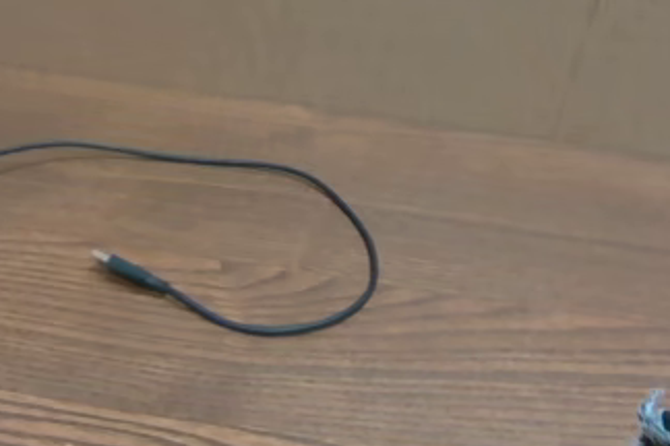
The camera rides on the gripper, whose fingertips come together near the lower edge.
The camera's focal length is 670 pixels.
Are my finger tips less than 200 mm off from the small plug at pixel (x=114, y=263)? No
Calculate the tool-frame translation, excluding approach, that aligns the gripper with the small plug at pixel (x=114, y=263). Left by 116 mm and down by 127 mm
